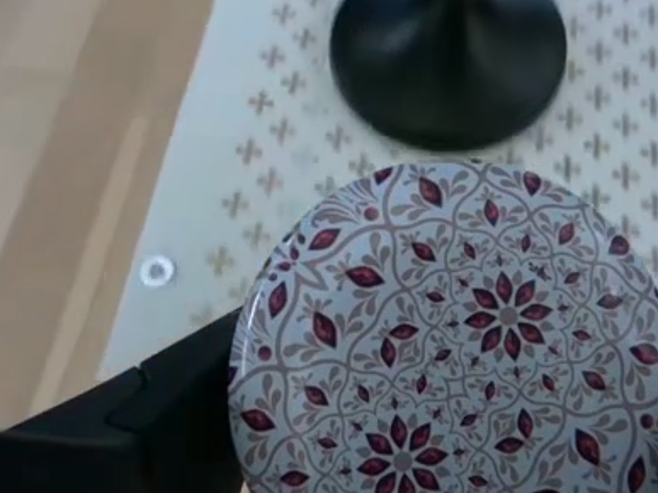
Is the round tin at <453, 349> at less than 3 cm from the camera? No.
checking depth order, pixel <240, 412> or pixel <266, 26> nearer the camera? Pixel <240, 412>.
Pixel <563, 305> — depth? 7.1 cm.
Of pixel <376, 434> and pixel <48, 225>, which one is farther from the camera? Pixel <48, 225>.
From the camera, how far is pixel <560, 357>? 7.0 cm.
